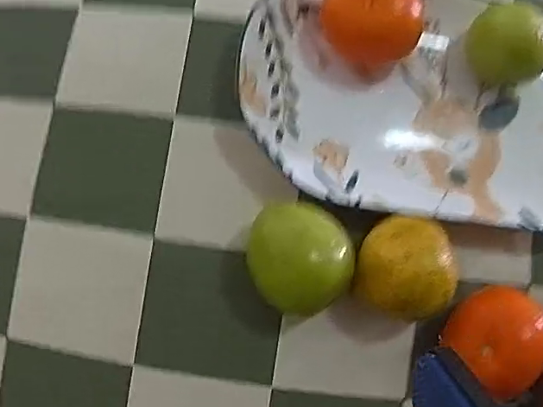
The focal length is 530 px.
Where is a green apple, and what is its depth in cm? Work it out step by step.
Pixel: (299, 247)
Endpoints: (300, 202), (300, 314)
Apparent size = 314 - 202 = 112 px
Real size ≈ 5.6 cm
Distance from the camera = focal length * real size / apparent size = 530 * 5.6 / 112 = 26.5 cm
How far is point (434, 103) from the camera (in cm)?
30.5
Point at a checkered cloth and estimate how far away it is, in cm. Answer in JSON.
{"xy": [53, 188], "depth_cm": 31.4}
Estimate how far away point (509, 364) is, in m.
0.226
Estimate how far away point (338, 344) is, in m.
0.284
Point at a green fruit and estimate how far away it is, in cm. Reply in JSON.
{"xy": [509, 40], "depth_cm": 25.9}
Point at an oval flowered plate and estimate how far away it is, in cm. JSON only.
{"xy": [413, 142], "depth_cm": 30.0}
